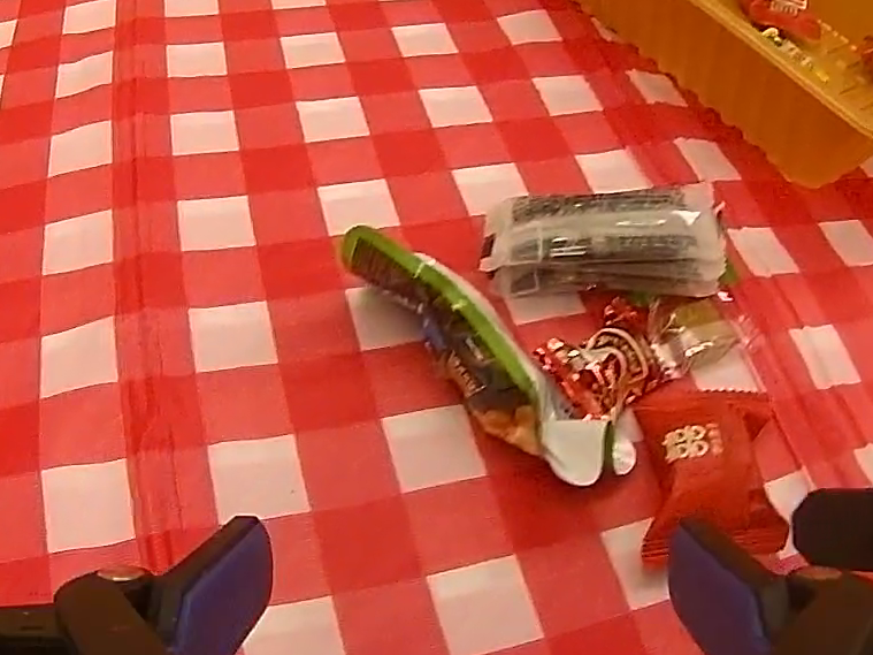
(1) Width across the grey packet at (x=603, y=244), please. Report lengths in mm. Reply in plain English.
Solution: In reality, the grey packet at (x=603, y=244) is 37 mm wide.
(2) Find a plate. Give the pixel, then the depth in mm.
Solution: I can't tell, because I don't see any plate.
(3) Give the pixel coordinates of a shiny red candy.
Solution: (x=597, y=366)
(4) Give a pixel on a red packet, and its distance along the optical axis in mm.
Solution: (x=709, y=475), 251 mm
